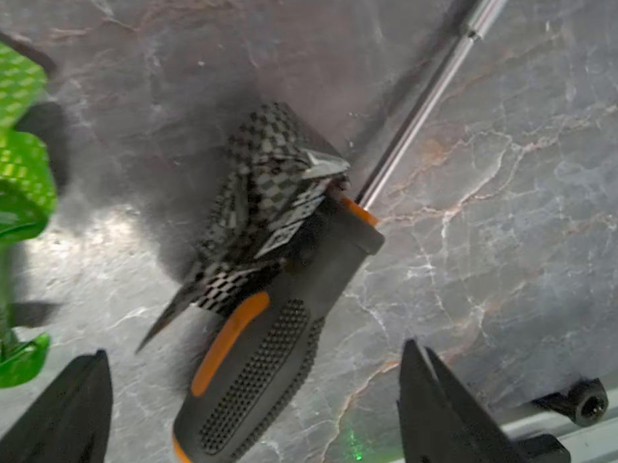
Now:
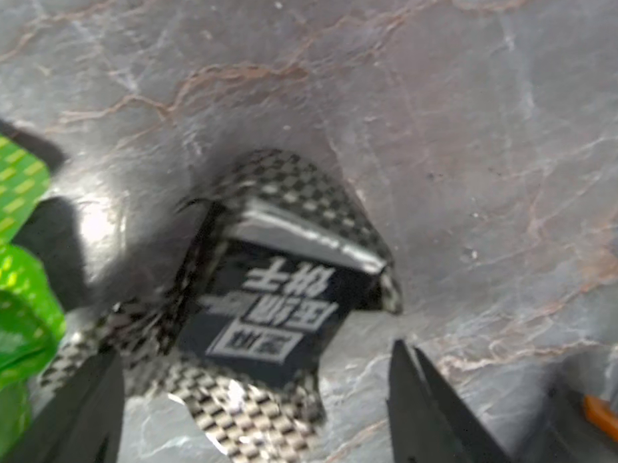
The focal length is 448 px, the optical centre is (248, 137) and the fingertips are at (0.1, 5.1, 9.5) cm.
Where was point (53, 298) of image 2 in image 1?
[49, 176]
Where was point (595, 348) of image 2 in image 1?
[433, 214]
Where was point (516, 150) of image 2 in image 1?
[373, 67]
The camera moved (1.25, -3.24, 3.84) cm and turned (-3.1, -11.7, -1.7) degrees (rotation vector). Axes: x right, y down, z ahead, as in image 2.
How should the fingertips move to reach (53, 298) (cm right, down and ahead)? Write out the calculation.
Same point in image 1: (49, 176)
Lens distortion: small
Corrected for the turn = (49, 176) rotated by (3.1, 11.7, 1.7) degrees = (150, 146)
Parallax in y = 146 − 298 = -152 px
Pixels from centre = 146 − 137 = 9 px
Depth = (focal length × move down − pixels from centre × move ahead) / parallax = (448 × (-3.24) − 9 × 3.84) / (-152) = (-1451.52 − 34.56) / (-152) = -1486.08 / (-152) = 9.8 cm
Right of the camera ≈ -4.2 cm
Down from the camera ≈ 3.3 cm
Offset = (right, down, depth) − fingertips = (-4.2, 3.3, 9.8) − (0.1, 5.1, 9.5) = (-4.3, -1.8, 0.3) cm
Between the fingers? maybe
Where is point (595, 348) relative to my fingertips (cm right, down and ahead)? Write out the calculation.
Same point in image 1: (433, 214)
Lens distortion: small
Corrected for the turn = (433, 214) rotated by (3.1, 11.7, 1.7) degrees = (547, 204)
Parallax in y = 204 − 348 = -144 px
Pixels from centre = 204 − 137 = 67 px
Depth = (focal length × move down − pixels from centre × move ahead) / parallax = (448 × (-3.24) − 67 × 3.84) / (-144) = (-1451.52 − 257.28) / (-144) = -1708.8 / (-144) = 11.9 cm
Right of the camera ≈ 9.2 cm
Down from the camera ≈ 5.3 cm
Offset = (right, down, depth) − fingertips = (9.2, 5.3, 11.9) − (0.1, 5.1, 9.5) = (9.1, 0.2, 2.4) cm
Between the fingers? no
